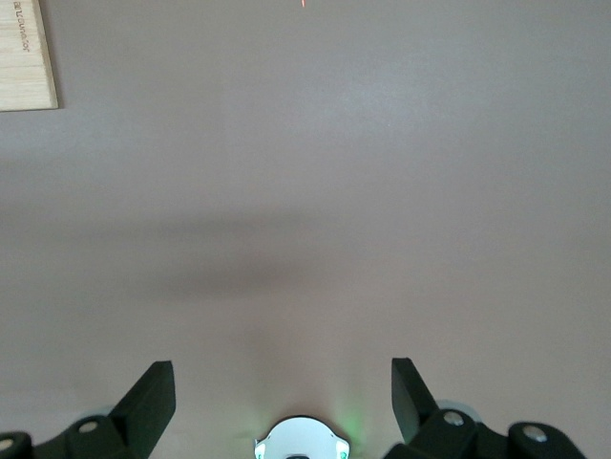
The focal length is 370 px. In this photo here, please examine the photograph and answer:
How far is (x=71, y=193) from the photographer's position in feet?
2.103

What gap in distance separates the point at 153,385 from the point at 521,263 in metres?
0.672

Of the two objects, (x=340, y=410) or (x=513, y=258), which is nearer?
(x=513, y=258)

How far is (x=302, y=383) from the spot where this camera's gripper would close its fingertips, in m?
0.601

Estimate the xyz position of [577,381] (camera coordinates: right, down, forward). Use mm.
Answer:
(511, 285, 695)

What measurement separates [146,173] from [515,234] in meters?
0.642

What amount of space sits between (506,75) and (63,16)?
70.1 cm

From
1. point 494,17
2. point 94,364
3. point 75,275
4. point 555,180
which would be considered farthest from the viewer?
point 94,364

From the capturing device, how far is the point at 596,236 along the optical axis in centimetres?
63.0

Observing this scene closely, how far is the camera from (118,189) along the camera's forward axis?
0.637 meters

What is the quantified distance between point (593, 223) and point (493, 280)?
0.190m

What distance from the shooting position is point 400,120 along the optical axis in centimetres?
59.6

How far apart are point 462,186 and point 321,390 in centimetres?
46.1

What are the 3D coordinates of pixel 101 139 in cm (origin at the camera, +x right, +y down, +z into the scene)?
(-34.7, -15.5, 61.7)

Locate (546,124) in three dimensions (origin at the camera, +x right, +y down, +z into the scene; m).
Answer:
(0.385, -0.171, 0.591)

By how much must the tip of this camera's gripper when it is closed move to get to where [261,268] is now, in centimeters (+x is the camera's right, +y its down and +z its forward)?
(-7.3, 0.7, 49.9)

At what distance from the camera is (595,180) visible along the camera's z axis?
1.996 feet

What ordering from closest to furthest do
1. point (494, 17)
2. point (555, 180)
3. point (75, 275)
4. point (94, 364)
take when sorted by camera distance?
point (494, 17)
point (555, 180)
point (75, 275)
point (94, 364)

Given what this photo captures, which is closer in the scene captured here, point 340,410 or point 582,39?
point 582,39

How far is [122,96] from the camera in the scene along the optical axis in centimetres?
60.0

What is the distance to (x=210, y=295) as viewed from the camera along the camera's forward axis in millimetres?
678

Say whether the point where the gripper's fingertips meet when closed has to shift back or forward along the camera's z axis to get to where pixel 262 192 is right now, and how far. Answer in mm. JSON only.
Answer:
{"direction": "forward", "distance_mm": 467}

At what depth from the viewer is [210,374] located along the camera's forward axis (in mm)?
717

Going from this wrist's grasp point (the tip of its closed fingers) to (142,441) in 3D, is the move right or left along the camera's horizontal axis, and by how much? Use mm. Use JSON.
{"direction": "left", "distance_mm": 44}

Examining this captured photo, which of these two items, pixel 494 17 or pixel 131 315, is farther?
pixel 131 315

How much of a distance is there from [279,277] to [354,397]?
0.935 feet

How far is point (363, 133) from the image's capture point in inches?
23.74
